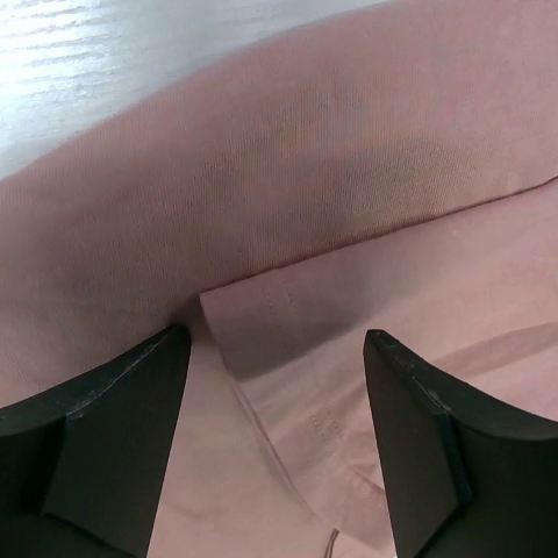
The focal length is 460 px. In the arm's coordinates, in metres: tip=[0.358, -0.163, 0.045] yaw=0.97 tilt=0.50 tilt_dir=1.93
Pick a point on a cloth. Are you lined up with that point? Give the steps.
Cloth: at (333, 151)
Going straight down, the gripper lands at: (274, 334)
Error right in the picture ≈ 0.016 m
Error up in the picture ≈ 0.060 m
Picture right, in the arm's axes = (cos(yaw), sin(yaw)) = (cos(0.97), sin(0.97)) = (0.565, 0.825)
Picture up, in the arm's axes = (-sin(yaw), cos(yaw)) = (-0.825, 0.565)
Move = error right · picture right + error up · picture up = 0.016 · (0.565, 0.825) + 0.060 · (-0.825, 0.565) = (-0.040, 0.047) m
New position = tip + move = (0.358, -0.163) + (-0.040, 0.047) = (0.318, -0.116) m
Length of the move = √((-0.040)² + 0.047²) = 0.062 m
Lined up (within 0.02 m)? 0.062 ≥ 0.02, so no
